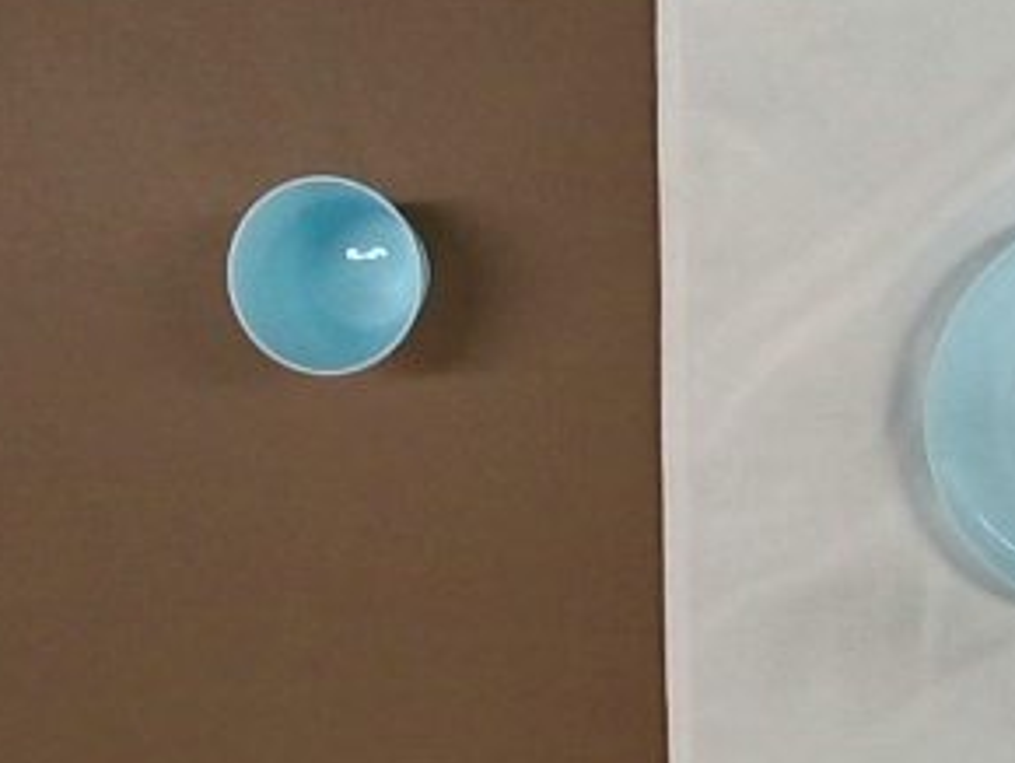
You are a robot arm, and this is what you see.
Q1. With the wrist camera held in place, toward which side should the blue cup at (x=323, y=264) be moved to centre it horizontally in the image?
A1. right

Q2. The blue cup at (x=323, y=264) wider than 20 centimetres? (yes/no)
A2. No

